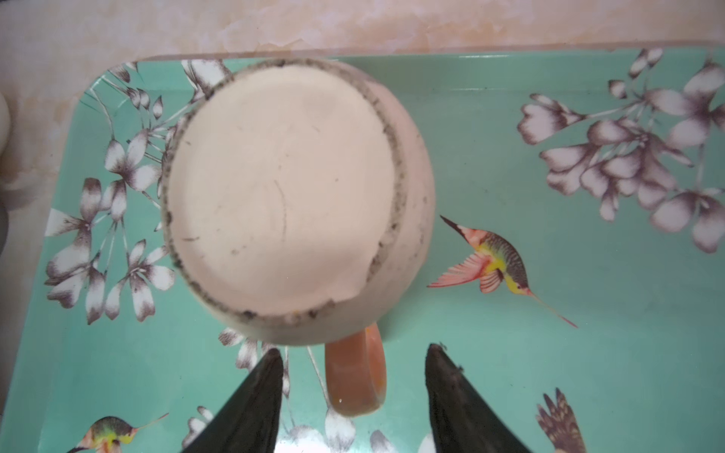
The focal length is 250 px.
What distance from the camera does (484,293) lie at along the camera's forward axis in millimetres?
144

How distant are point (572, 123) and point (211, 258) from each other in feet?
0.641

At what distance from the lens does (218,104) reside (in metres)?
0.080

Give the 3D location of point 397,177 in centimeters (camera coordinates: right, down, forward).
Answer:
(1.2, -1.0, 6.7)

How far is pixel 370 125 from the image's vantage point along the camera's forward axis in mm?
70

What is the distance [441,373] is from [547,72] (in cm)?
16.8

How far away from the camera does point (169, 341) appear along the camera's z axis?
172 millimetres

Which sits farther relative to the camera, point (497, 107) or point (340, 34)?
point (340, 34)

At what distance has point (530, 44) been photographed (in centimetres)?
16.2

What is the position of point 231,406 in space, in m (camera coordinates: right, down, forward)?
(-0.032, 0.046, 0.066)

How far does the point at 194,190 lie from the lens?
76mm

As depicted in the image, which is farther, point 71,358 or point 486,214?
point 71,358

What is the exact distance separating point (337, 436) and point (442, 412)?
0.096m

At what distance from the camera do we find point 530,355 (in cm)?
13.6

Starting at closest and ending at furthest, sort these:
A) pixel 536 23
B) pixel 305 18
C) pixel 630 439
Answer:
pixel 630 439 < pixel 536 23 < pixel 305 18

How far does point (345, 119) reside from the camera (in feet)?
0.236

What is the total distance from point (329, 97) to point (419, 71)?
11.4 centimetres

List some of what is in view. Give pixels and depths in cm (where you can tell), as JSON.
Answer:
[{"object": "tray", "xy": [589, 314], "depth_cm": 13.4}, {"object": "handle", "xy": [355, 373]}, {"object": "mug", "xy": [283, 188], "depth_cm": 7.2}]
